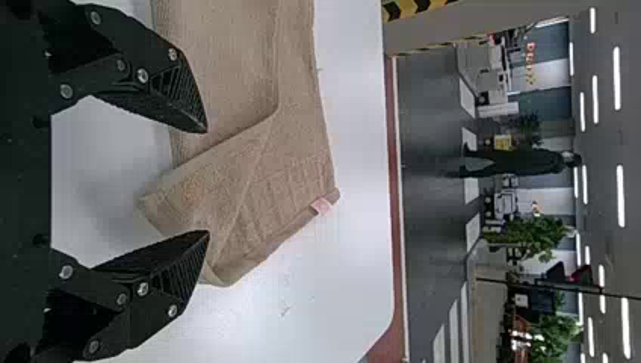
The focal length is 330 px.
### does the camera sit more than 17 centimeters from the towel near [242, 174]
yes

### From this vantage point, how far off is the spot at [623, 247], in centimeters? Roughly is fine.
about 666 centimeters

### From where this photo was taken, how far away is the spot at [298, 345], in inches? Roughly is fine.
about 15 inches

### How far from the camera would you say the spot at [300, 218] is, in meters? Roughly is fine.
about 0.38 meters

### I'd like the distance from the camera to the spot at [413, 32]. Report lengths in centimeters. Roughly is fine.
about 243 centimeters

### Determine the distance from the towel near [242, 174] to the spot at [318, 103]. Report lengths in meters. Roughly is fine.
about 0.17 meters

